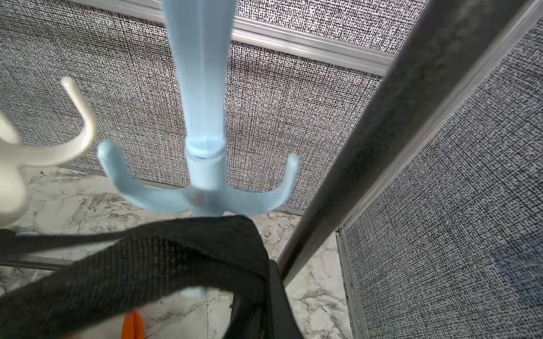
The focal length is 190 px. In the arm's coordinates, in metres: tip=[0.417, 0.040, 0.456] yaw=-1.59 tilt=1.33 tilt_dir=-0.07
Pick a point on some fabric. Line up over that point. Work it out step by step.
Fabric: pixel (445, 239)
Spot straight below the gripper: below the picture
Gap right in the picture ≈ 0.369 m
Gap up in the picture ≈ 0.145 m
Picture right, in the arm's axes = (cos(yaw), sin(yaw)) = (cos(-1.59), sin(-1.59)) = (-0.019, -1.000)
Picture up, in the arm's axes = (-sin(yaw), cos(yaw)) = (1.000, -0.019)
Move = gap right * picture right + gap up * picture up = 0.369 * (-0.019, -1.000) + 0.145 * (1.000, -0.019) = (0.138, -0.372) m
Goal = tip + move = (0.417, 0.040) + (0.138, -0.372) = (0.555, -0.332) m
Length of the move = sqrt(0.138^2 + (-0.372)^2) = 0.397 m
Lined up before moving (within 0.02 m)? 0.397 >= 0.02, so no
